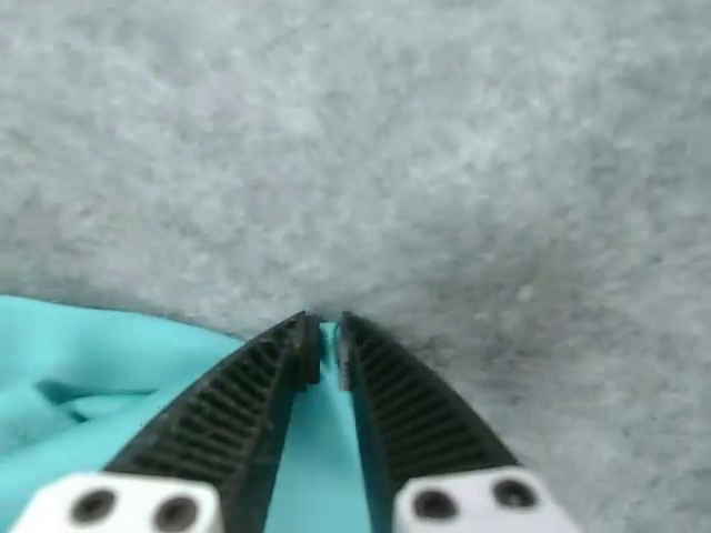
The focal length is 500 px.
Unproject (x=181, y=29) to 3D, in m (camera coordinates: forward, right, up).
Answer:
(0.097, -0.032, 0.044)

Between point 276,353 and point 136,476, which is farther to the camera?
point 276,353

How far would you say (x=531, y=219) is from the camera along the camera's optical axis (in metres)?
0.109

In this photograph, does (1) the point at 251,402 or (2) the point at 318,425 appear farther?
(2) the point at 318,425

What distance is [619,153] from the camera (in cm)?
10.3

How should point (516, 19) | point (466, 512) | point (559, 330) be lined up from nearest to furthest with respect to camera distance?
point (466, 512) → point (516, 19) → point (559, 330)

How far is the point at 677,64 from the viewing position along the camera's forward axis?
95 mm

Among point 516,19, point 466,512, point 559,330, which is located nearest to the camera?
point 466,512

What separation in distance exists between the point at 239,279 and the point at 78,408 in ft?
0.173

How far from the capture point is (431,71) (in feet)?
0.322

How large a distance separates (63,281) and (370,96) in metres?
0.085

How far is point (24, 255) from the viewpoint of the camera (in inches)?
4.69

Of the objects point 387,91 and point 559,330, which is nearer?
point 387,91

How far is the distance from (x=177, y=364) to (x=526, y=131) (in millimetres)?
95

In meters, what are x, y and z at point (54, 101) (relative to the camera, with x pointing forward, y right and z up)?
(0.104, -0.060, 0.033)

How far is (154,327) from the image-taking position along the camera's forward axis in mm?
123

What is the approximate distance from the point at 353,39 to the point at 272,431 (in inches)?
3.03

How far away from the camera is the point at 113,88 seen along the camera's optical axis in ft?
0.335

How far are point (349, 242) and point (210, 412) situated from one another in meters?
0.046

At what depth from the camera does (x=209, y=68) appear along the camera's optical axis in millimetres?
100

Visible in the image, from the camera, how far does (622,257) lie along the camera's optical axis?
0.366 ft

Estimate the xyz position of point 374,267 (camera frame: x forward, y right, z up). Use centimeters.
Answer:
(11.6, 0.6, -0.2)

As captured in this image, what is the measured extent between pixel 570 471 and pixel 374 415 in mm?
75
